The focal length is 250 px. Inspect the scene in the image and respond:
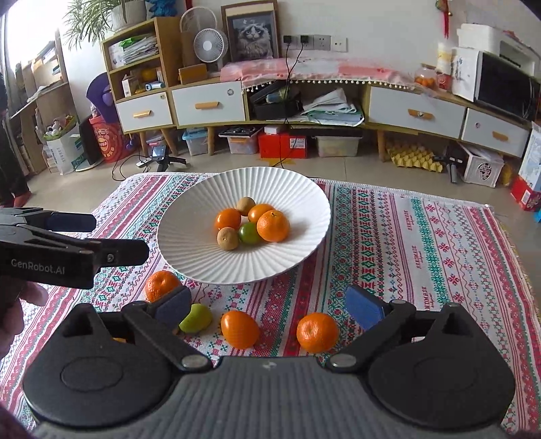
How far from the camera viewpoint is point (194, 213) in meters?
0.332

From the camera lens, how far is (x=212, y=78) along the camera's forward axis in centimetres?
100.6

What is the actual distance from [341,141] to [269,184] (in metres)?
0.887

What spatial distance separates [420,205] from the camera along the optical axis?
1.135ft

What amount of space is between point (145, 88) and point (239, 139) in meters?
0.615

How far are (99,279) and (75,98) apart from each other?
200.9 centimetres

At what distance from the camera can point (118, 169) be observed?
51.23 inches

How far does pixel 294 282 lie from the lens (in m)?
0.271

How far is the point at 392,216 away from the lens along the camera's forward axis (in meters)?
0.334

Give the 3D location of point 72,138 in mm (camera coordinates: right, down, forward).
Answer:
(-1423, -660, 1332)

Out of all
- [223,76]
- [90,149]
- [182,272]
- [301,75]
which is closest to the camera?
[182,272]

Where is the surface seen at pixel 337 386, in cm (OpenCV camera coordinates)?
(1.5, 3.5, 4.7)

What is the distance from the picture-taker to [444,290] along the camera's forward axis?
23.1 cm

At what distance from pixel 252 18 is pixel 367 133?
844 millimetres

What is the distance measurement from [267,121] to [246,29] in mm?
544

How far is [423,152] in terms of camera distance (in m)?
1.104

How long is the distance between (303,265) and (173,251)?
5.88 inches

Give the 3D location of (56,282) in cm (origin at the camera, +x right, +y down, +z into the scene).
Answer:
(-10.6, 2.6, 9.0)

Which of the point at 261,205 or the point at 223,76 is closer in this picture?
the point at 261,205

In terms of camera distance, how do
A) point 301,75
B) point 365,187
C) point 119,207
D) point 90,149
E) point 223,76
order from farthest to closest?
point 90,149
point 223,76
point 301,75
point 119,207
point 365,187

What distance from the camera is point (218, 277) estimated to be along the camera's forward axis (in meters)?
0.233

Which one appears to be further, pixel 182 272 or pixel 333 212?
pixel 333 212

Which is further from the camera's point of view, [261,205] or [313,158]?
[313,158]
